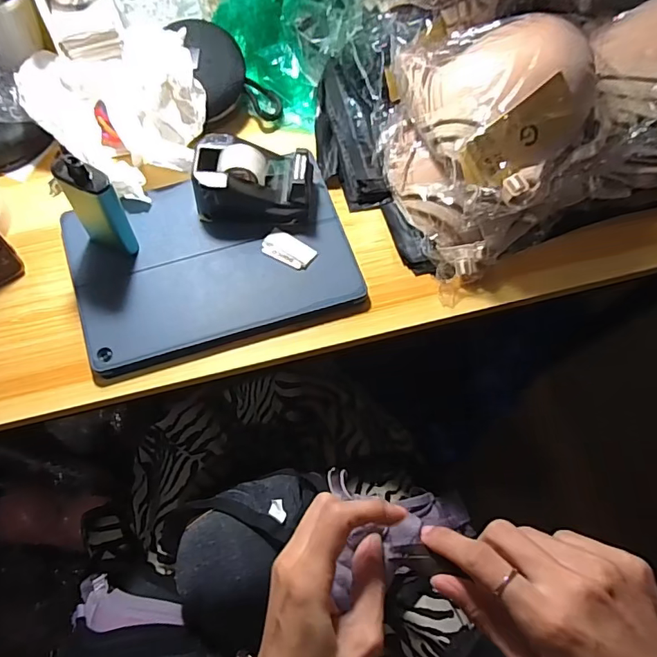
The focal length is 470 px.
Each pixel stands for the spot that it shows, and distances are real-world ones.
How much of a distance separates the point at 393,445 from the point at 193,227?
1.185 ft

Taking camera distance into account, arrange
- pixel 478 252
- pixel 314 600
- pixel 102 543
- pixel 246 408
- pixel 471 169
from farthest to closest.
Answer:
1. pixel 246 408
2. pixel 102 543
3. pixel 478 252
4. pixel 471 169
5. pixel 314 600

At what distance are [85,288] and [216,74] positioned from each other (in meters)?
0.229

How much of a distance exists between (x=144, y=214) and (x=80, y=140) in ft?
0.298

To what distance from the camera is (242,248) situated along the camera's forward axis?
1.386 feet

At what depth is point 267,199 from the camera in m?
0.413

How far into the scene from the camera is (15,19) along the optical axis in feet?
1.355

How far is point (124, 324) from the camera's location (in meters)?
0.379

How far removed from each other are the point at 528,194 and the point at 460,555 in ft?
0.867

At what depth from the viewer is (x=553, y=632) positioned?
217 mm

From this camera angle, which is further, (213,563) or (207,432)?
(207,432)

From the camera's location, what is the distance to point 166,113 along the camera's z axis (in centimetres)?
42.6

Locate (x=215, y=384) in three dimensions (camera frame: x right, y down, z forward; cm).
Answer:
(-17.1, 8.4, 67.9)

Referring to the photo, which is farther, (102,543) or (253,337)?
(102,543)

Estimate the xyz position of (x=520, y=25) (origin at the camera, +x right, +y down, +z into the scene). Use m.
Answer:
(0.127, -0.206, 0.388)

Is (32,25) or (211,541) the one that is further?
(32,25)

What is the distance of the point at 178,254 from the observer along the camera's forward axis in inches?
16.32

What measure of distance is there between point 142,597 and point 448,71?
513mm

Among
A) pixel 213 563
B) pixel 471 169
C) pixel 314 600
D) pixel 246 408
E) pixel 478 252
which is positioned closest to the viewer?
pixel 314 600

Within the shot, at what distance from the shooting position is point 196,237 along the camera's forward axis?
1.389 feet

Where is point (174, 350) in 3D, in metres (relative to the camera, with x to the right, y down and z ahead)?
(-0.134, 0.020, 0.390)

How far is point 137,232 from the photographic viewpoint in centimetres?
41.3

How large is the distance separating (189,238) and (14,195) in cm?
17.7
